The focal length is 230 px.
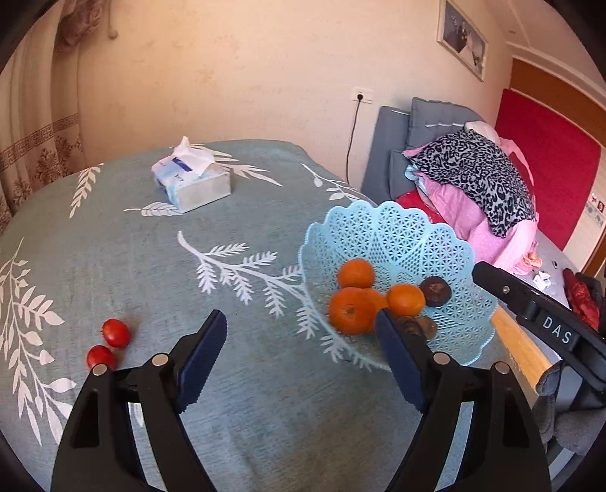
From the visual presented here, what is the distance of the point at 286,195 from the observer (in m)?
0.378

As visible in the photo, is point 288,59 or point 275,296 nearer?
point 275,296

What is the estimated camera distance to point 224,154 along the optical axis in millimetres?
457

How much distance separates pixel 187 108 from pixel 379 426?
1177mm

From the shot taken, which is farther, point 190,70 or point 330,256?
point 190,70

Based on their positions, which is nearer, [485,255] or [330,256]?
[330,256]

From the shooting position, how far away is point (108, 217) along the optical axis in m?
0.269

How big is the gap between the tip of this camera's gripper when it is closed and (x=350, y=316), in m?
0.055

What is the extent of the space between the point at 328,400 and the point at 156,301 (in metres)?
0.185

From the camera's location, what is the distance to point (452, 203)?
108.5cm

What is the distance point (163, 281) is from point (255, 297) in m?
0.102

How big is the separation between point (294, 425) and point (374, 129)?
163.1 centimetres

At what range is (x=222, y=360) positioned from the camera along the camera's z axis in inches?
6.73

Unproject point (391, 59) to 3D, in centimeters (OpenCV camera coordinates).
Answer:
(58.7, -123.7, 104.5)

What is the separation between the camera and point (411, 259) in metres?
0.276

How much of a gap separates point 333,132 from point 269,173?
40.58 inches

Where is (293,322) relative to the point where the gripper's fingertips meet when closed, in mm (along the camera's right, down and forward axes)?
(-6, 33, 81)

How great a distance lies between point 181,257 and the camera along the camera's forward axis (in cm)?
24.5

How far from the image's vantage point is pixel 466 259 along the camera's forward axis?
233 millimetres

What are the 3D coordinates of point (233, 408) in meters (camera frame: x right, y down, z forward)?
(-0.050, 0.120, 0.141)

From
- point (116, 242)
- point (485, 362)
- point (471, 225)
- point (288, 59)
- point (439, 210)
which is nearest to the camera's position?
point (485, 362)

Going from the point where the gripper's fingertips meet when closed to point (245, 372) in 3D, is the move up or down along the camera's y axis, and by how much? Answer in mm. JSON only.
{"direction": "down", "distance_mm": 64}

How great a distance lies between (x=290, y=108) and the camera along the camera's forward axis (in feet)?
3.453

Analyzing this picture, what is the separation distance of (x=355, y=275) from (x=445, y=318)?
0.393 feet

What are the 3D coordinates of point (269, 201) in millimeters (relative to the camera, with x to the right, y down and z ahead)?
(-48, -75, 355)

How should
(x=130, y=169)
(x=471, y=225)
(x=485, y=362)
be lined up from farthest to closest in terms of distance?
(x=471, y=225) > (x=130, y=169) > (x=485, y=362)

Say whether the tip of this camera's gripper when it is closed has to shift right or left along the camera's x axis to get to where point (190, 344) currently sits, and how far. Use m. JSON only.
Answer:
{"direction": "left", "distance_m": 0.042}
